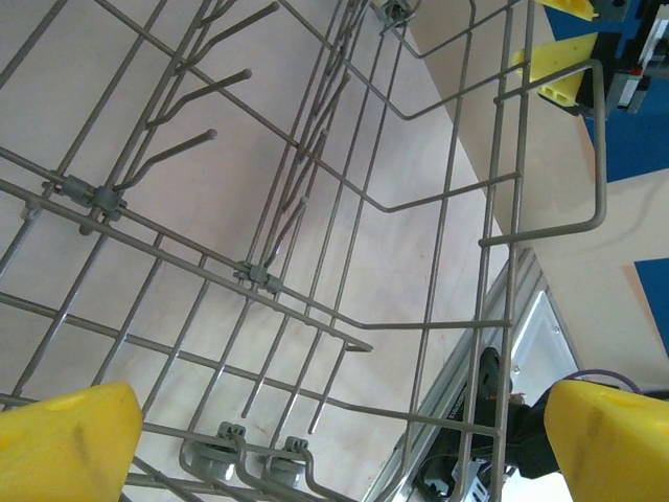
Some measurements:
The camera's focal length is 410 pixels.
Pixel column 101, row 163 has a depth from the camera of 0.231 metres.
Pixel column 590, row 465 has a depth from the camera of 0.079 metres.
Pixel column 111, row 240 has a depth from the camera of 0.238 metres.
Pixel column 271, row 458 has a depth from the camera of 0.275 metres.
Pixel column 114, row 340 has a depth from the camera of 0.238 metres.
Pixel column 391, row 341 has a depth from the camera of 0.401 metres.
